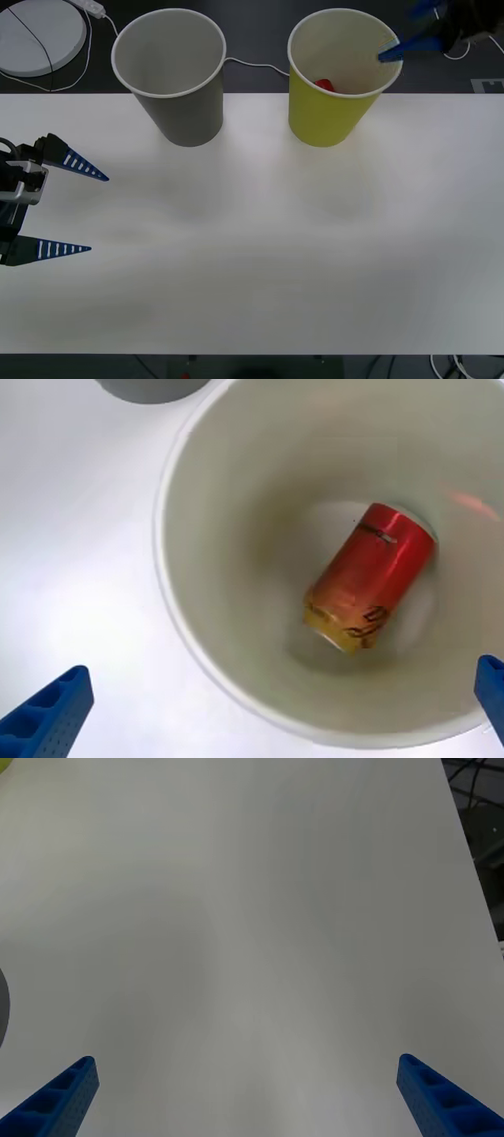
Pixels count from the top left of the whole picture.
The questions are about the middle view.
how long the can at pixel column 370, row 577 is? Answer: Best guess, 117mm.
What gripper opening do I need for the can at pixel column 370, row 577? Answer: About 63mm across.
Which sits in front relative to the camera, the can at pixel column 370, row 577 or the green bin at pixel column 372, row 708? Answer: The green bin, I think.
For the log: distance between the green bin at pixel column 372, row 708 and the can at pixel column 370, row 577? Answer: Best guess: 141mm.
